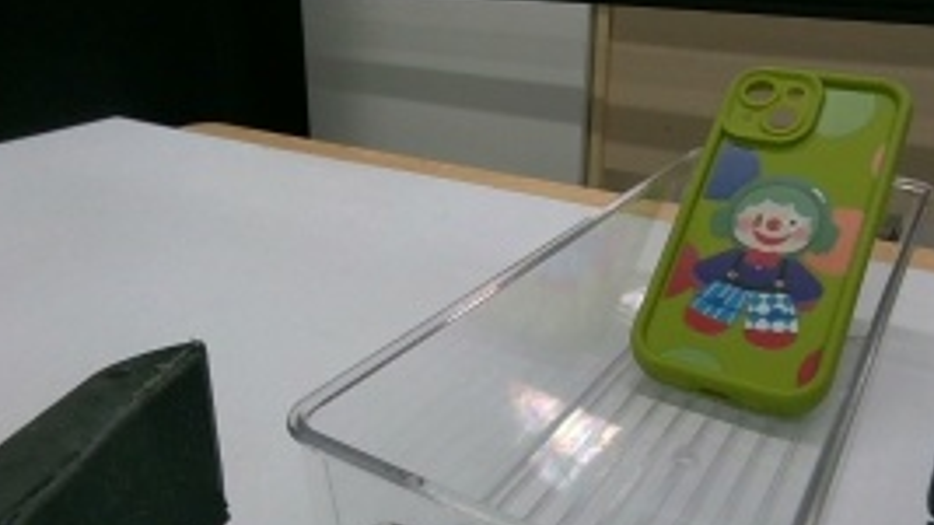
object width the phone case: 2.9 inches
